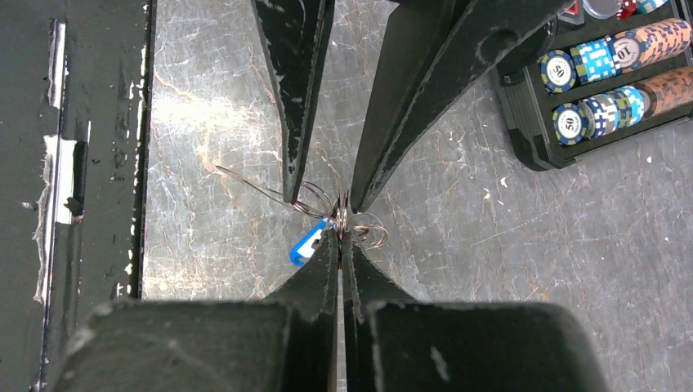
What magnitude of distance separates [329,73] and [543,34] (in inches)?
7.28

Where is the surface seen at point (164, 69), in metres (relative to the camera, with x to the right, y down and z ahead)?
(-0.159, -0.112, 0.309)

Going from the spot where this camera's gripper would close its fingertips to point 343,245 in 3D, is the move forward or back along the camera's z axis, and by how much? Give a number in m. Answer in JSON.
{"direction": "back", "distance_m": 0.025}

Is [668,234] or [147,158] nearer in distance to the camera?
[147,158]

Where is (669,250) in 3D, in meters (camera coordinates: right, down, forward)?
(0.392, 0.064, 0.423)

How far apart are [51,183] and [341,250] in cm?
29.0

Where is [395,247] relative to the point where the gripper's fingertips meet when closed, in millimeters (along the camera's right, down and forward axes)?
(51, 33, 199)

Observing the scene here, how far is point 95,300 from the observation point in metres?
0.290

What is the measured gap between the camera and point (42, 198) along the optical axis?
283 millimetres

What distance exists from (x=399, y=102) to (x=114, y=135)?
29.1cm

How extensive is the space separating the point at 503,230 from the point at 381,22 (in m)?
0.251

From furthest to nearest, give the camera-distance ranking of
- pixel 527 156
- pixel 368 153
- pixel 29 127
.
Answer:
1. pixel 527 156
2. pixel 29 127
3. pixel 368 153

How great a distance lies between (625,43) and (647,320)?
31.5 centimetres

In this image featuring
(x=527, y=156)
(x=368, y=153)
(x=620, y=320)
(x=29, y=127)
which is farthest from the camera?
(x=620, y=320)

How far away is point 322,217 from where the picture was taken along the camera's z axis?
33.4 centimetres

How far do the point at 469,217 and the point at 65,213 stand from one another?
368 millimetres

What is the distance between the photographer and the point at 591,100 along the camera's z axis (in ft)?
1.083

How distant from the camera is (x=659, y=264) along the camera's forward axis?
41.9cm

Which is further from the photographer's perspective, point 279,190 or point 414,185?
point 414,185

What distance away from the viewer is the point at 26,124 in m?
0.282

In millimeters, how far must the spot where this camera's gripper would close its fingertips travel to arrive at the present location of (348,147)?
203

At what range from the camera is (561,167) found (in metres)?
0.327

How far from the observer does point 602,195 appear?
404 mm

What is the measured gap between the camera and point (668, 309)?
0.420m

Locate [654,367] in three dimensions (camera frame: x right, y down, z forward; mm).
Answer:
(365, 201, 413)

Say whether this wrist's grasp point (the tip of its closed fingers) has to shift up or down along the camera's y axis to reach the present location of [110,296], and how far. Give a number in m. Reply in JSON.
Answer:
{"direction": "down", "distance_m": 0.067}

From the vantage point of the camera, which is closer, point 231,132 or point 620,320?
point 231,132
